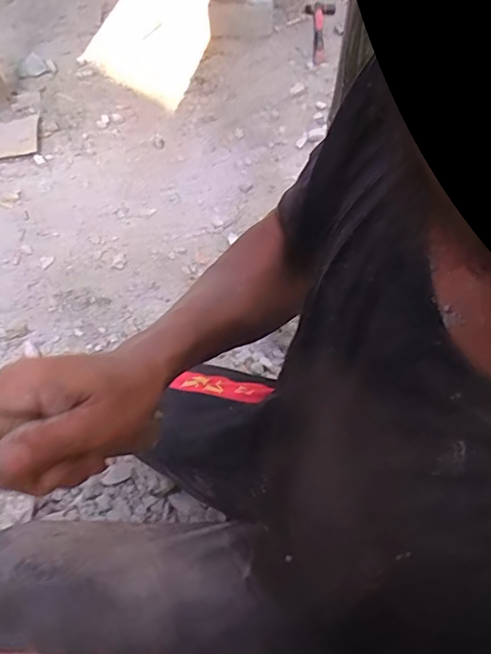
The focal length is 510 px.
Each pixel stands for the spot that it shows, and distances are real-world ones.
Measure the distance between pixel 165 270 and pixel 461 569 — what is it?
0.93 m

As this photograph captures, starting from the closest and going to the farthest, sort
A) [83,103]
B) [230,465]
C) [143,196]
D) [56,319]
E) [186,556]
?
[186,556] < [230,465] < [56,319] < [143,196] < [83,103]

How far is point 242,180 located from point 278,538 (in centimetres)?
90.3

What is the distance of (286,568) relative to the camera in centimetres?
44.6

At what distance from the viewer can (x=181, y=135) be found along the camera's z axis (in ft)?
4.20

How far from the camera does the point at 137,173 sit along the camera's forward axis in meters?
1.21

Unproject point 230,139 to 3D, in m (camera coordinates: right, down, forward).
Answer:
(-0.039, -0.474, 1.278)

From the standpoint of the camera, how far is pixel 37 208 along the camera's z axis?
116.1cm

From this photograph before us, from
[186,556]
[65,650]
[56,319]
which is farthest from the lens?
[56,319]

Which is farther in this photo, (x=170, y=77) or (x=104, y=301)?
(x=170, y=77)

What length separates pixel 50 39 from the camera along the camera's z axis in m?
1.54

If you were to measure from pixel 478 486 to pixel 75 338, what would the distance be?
0.90 m

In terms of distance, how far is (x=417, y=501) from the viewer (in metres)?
0.21

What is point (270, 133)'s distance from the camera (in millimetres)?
1285

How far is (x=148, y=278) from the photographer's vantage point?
1.06 metres

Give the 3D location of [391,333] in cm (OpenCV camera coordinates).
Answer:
(6.5, 0.3, 22.9)

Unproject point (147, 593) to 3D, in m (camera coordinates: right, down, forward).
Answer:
(-0.072, 0.196, 0.375)

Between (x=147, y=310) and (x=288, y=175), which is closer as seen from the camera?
(x=147, y=310)

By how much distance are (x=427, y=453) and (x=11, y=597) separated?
0.991 feet

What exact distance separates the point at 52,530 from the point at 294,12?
65.30 inches

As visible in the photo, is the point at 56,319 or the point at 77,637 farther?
the point at 56,319

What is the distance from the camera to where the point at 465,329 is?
197 mm

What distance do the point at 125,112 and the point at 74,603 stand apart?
1.26 meters
